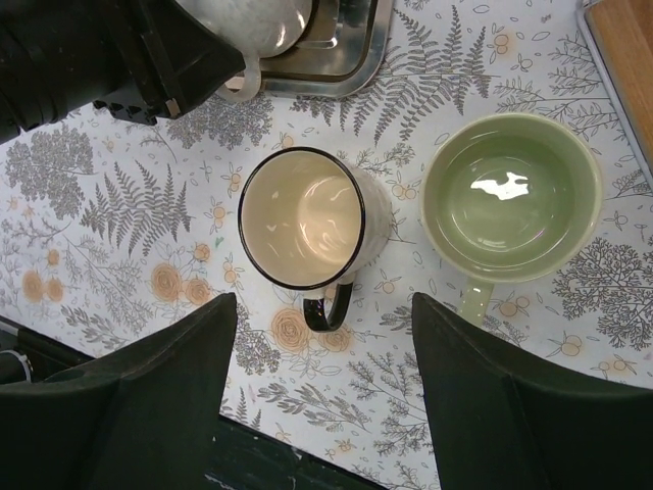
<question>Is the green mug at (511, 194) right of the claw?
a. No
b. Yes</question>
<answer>b.</answer>
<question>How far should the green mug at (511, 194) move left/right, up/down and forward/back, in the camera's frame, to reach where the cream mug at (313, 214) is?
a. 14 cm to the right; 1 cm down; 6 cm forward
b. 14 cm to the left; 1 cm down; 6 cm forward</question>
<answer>b.</answer>
